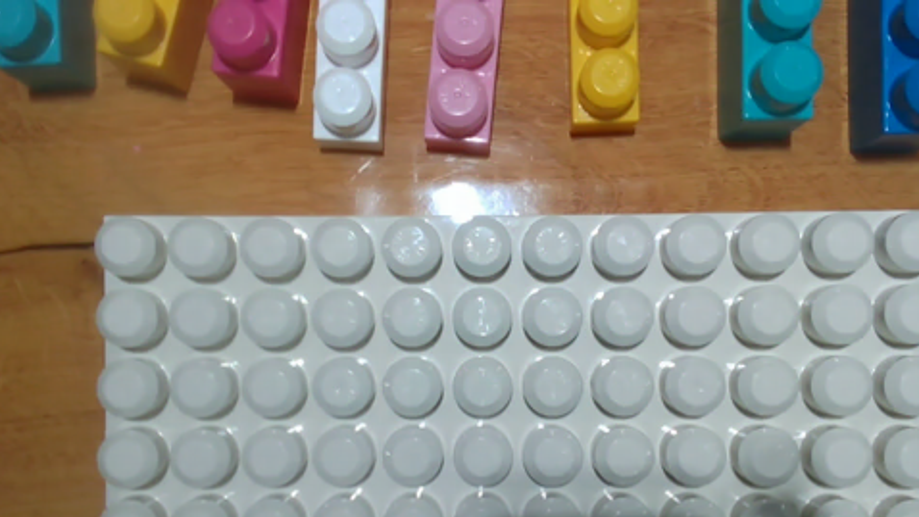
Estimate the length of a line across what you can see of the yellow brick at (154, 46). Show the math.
Real span ≈ 4.6 cm
Opposite edges: (99, 46), (198, 46)
Apparent span = 198 − 99 = 99 px
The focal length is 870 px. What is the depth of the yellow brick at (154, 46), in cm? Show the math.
Distance = focal length × real span ÷ apparent span = 870 × 4.6 ÷ 99 = 40.4 cm
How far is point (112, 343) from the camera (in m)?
0.388
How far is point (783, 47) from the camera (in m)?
0.369
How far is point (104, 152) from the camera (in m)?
0.425
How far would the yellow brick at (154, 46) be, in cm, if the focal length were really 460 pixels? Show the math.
Distance = focal length × real span ÷ apparent span = 460 × 4.6 ÷ 99 = 21.4 cm
